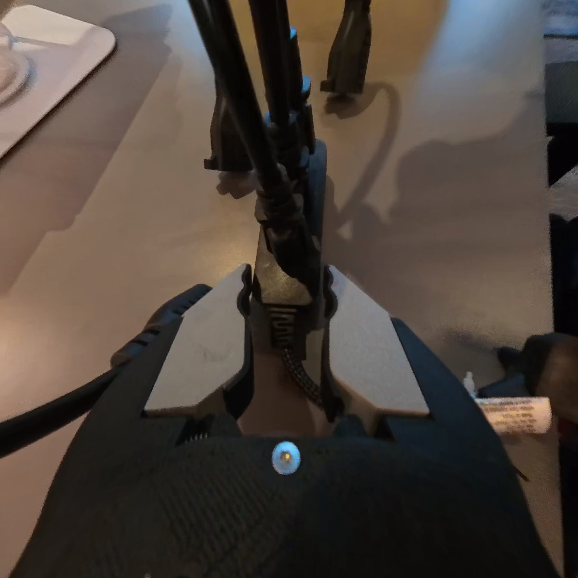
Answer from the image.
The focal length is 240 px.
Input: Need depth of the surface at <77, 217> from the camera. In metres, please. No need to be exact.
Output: 0.19
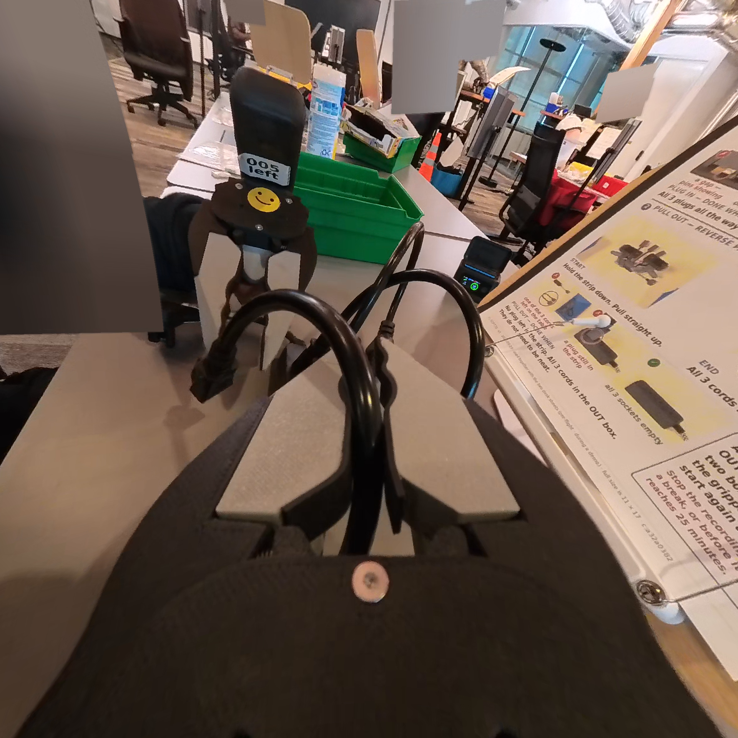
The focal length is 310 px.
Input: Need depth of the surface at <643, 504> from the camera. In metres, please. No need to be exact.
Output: 0.19
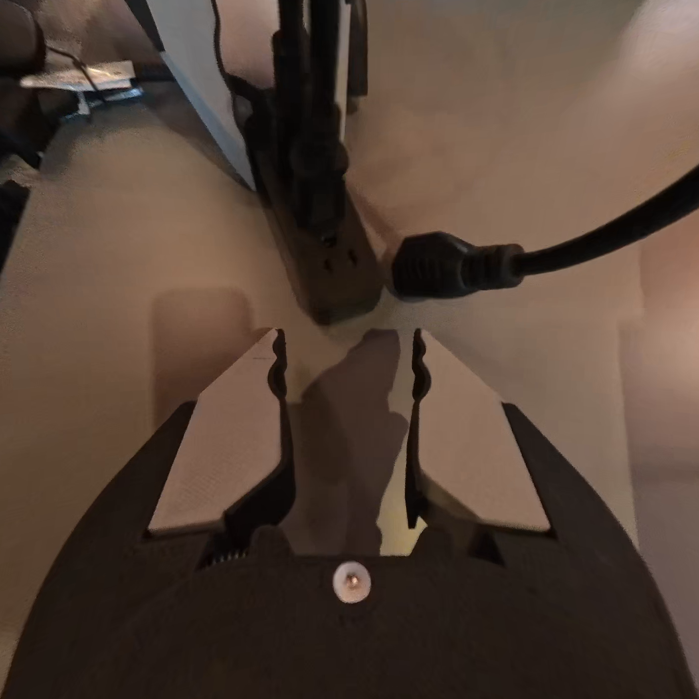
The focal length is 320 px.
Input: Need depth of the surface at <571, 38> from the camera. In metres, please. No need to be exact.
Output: 0.24
